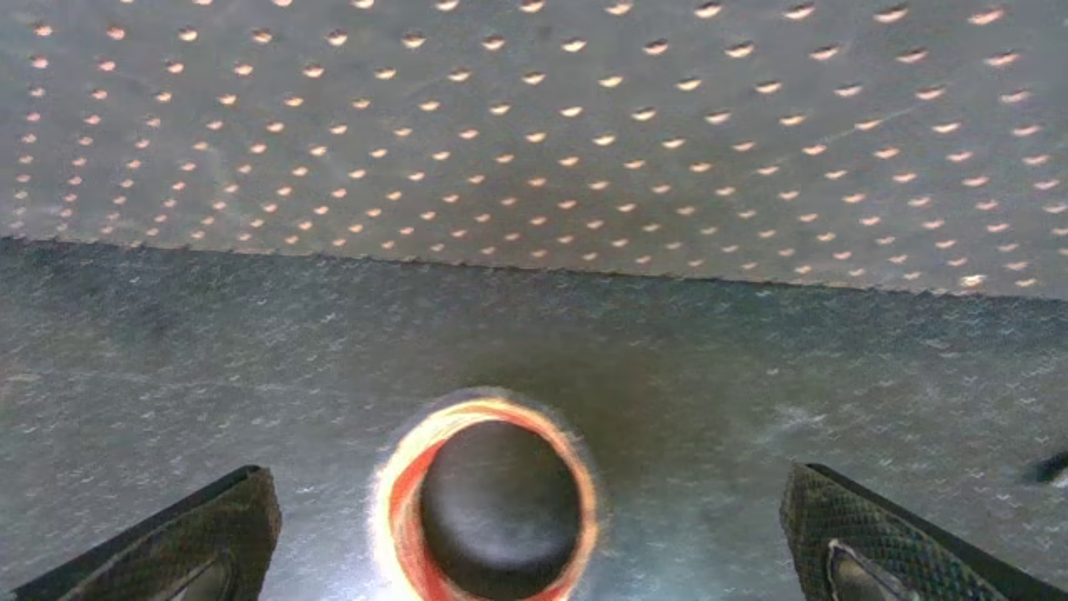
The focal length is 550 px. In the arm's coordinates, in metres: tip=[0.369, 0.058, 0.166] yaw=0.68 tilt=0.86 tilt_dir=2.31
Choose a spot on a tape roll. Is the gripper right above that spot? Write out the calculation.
Tape roll: pixel (476, 406)
Spot straight below the gripper: (552, 497)
Gap right in the image: about -0.032 m
Gap up in the image: about 0.035 m
Image right, in the arm's axes = (cos(yaw), sin(yaw)) = (cos(0.68), sin(0.68)) = (0.778, 0.629)
Image up, in the arm's axes = (-sin(yaw), cos(yaw)) = (-0.629, 0.778)
Move = gap right * image right + gap up * image up = -0.032 * (0.778, 0.629) + 0.035 * (-0.629, 0.778) = (-0.047, 0.007) m
Goal = tip + move = (0.369, 0.058) + (-0.047, 0.007) = (0.322, 0.065) m
Length of the move = sqrt((-0.047)^2 + 0.007^2) = 0.048 m
Lined up (within 0.02 m)? 0.048 >= 0.02, so no
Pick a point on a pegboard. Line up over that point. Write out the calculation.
Pegboard: pixel (770, 141)
Spot straight below the gripper: (552, 497)
Gap right in the image: about 0.080 m
Gap up in the image: about 0.122 m
Image right, in the arm's axes = (cos(yaw), sin(yaw)) = (cos(0.68), sin(0.68)) = (0.778, 0.629)
Image up, in the arm's axes = (-sin(yaw), cos(yaw)) = (-0.629, 0.778)
Move = gap right * image right + gap up * image up = 0.080 * (0.778, 0.629) + 0.122 * (-0.629, 0.778) = (-0.014, 0.145) m
Goal = tip + move = (0.369, 0.058) + (-0.014, 0.145) = (0.355, 0.203) m
Length of the move = sqrt((-0.014)^2 + 0.145^2) = 0.146 m
Lined up before moving (within 0.02 m)? 0.146 >= 0.02, so no
